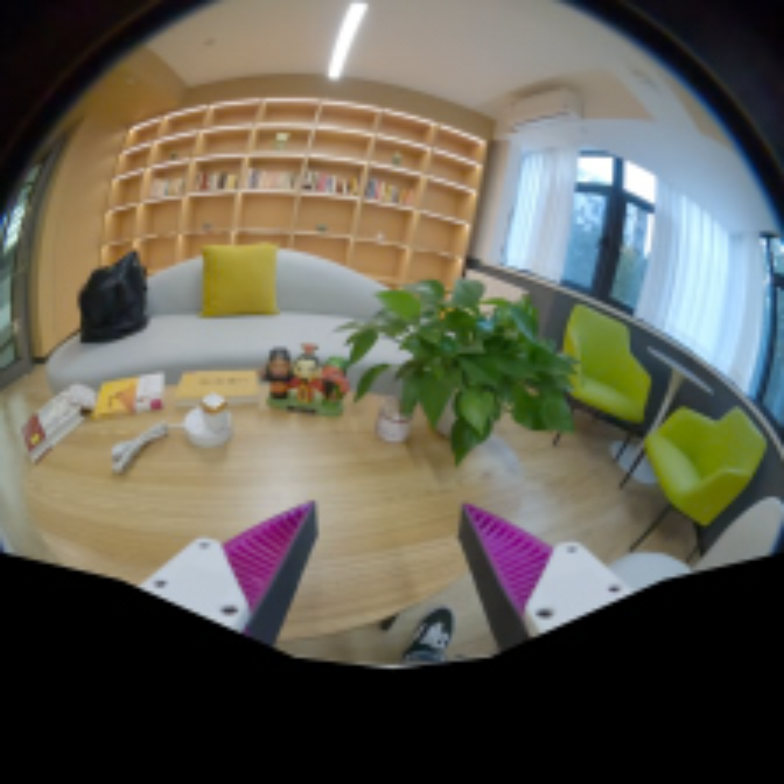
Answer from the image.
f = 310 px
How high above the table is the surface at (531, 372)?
23.4 cm
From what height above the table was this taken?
37.4 cm
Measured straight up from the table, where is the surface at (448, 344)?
23.3 cm
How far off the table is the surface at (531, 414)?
15.7 cm
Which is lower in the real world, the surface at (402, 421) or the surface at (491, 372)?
The surface at (402, 421)
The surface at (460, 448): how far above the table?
11.5 cm
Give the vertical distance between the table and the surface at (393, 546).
0.0 cm
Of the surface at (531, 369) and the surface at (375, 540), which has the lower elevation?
The surface at (375, 540)
